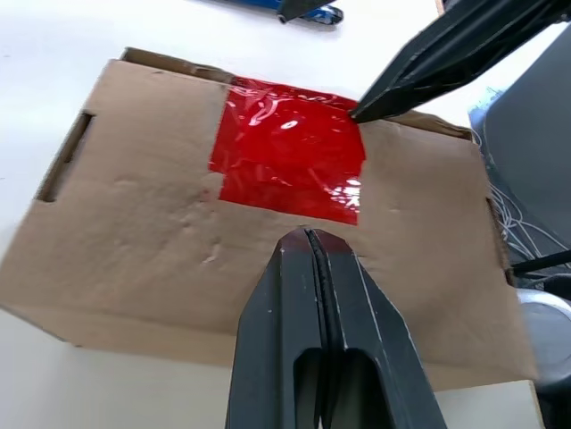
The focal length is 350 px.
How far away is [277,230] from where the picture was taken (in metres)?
0.101

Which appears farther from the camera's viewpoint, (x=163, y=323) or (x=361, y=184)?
(x=361, y=184)

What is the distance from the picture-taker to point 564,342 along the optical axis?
296 mm

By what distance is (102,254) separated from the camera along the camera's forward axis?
88 millimetres

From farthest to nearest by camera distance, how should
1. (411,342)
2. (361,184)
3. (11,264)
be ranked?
(361,184)
(11,264)
(411,342)

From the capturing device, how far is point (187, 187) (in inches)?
4.07

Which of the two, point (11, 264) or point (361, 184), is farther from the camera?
point (361, 184)

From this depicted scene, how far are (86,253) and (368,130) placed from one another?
0.097 m

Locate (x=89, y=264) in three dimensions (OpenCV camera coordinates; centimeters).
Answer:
(-4.9, 1.2, 8.6)

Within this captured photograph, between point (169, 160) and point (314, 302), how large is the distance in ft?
0.220

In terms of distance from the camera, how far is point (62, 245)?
8.8cm

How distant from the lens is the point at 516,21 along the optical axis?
0.349 ft

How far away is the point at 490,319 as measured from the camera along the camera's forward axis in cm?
9.9

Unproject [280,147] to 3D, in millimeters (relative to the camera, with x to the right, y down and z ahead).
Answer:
(-2, -23, 117)

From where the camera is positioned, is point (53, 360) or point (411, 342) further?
point (53, 360)

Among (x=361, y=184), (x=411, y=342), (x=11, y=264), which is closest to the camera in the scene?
(x=411, y=342)

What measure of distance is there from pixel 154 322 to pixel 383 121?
10.1 centimetres

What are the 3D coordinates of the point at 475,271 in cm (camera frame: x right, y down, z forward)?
(5.7, 1.7, 10.5)

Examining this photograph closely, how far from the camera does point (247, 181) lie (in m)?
0.108

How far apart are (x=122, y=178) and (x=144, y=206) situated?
0.012m

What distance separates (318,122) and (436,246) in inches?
2.25

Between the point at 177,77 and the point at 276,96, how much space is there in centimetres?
3.5

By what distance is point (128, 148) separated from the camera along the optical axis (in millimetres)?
106
